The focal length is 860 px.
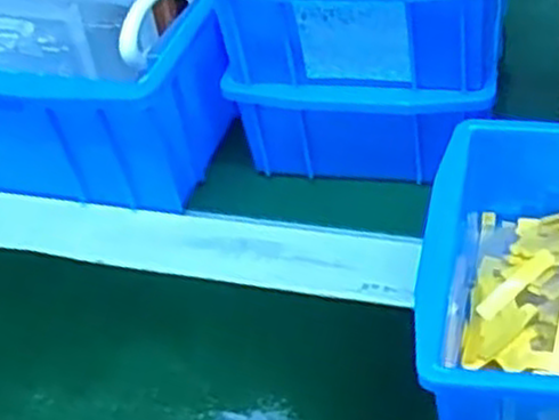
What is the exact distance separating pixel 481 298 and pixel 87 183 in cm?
21.3

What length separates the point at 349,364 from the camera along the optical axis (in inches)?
14.35

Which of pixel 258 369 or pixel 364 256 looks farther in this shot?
pixel 364 256

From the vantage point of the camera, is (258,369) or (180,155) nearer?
(258,369)

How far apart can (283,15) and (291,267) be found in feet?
0.380

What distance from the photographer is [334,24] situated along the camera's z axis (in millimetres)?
381

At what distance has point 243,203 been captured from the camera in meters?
0.478

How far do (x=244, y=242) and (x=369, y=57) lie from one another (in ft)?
0.358

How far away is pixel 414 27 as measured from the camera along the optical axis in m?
0.367

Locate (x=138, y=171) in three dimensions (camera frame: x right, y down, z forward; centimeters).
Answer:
(-6.8, -1.9, 43.4)

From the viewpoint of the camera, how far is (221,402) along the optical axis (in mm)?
363

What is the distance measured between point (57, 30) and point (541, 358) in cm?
29.8

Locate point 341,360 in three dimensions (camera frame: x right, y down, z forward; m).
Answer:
(0.026, 0.063, 0.366)

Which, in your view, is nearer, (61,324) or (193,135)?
(61,324)

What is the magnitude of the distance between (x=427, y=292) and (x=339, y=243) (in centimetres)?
11.7

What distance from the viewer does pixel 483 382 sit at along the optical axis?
28.0 cm

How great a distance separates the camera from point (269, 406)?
35.7 cm

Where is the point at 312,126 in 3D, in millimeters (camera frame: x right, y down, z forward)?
(16, -42, 428)

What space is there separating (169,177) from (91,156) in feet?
0.128

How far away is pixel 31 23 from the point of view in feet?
1.497

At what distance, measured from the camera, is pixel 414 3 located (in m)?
0.360
